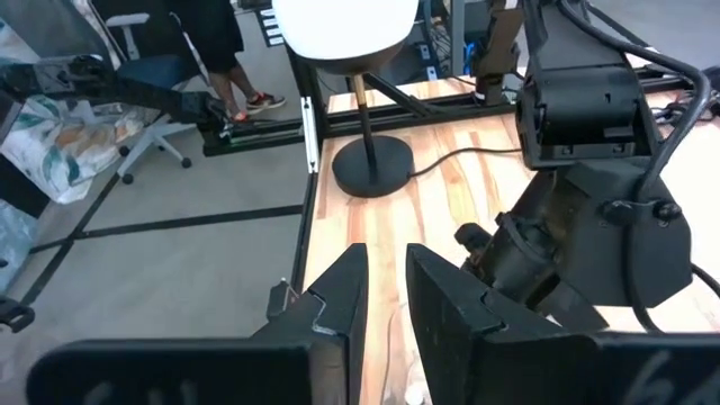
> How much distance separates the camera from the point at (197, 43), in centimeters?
231.8 centimeters
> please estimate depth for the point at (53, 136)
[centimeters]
219.5 centimeters
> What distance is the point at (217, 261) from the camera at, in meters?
1.714 meters
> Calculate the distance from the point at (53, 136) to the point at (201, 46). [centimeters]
104.5 centimeters
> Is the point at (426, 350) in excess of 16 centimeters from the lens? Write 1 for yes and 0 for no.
0
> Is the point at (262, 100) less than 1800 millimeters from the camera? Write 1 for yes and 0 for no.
0
